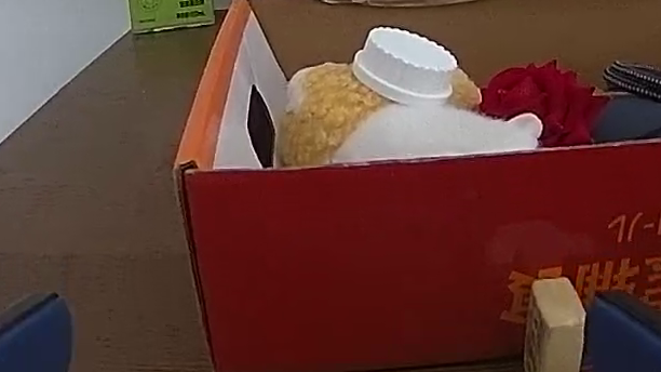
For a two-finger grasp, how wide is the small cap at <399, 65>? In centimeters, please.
It's about 3.9 cm across.
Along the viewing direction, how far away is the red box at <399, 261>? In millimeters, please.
Roughly 218 mm.
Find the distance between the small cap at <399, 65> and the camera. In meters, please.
0.304 m from the camera.
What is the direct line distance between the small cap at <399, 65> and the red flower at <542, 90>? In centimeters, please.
Just about 6.4 cm.
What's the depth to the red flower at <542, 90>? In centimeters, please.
Roughly 32.1 cm.
